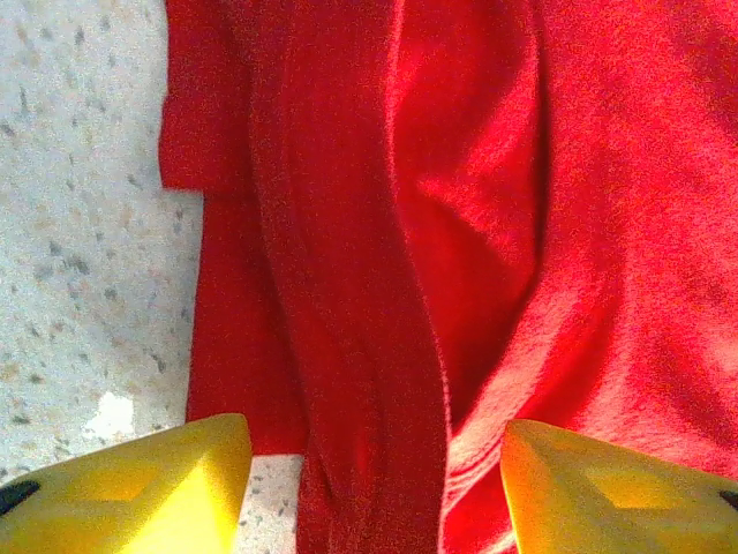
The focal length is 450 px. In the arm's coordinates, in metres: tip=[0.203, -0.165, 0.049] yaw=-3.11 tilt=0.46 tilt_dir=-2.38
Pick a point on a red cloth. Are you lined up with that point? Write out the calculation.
Red cloth: pixel (473, 199)
Going straight down, the gripper lands at: (358, 417)
Gap right in the image ≈ 0.027 m
Gap up in the image ≈ 0.049 m
Image right, in the arm's axes = (cos(yaw), sin(yaw)) = (cos(-3.11), sin(-3.11)) = (-1.000, -0.032)
Image up, in the arm's axes = (-sin(yaw), cos(yaw)) = (0.032, -1.000)
Move = gap right * image right + gap up * image up = 0.027 * (-1.000, -0.032) + 0.049 * (0.032, -1.000) = (-0.025, -0.050) m
Target = tip + move = (0.203, -0.165) + (-0.025, -0.050) = (0.178, -0.215) m
Distance to move = sqrt((-0.025)^2 + (-0.050)^2) = 0.056 m
Lined up (within 0.02 m)? 0.056 >= 0.02, so no
